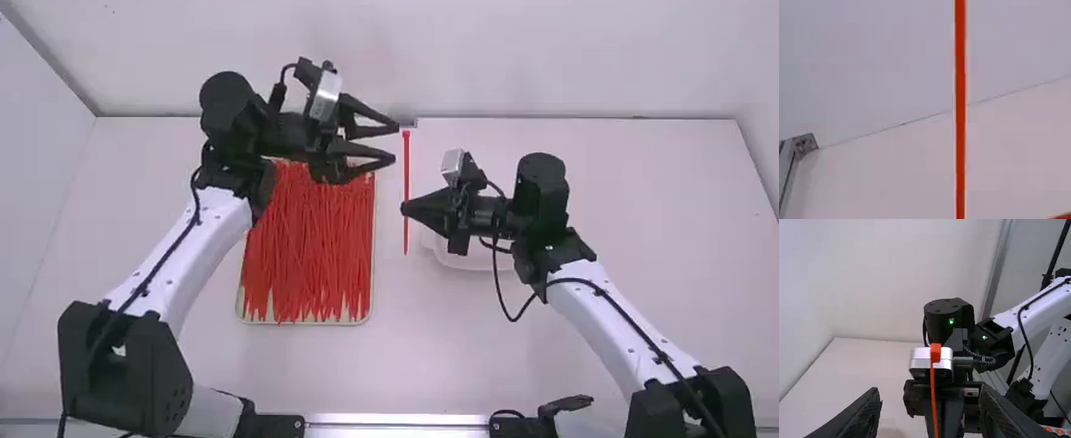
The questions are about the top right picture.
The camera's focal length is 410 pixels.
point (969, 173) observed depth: 64.1 cm
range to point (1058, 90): 83.2 cm
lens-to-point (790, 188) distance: 73.5 cm
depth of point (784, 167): 75.5 cm
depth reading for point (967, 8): 79.4 cm
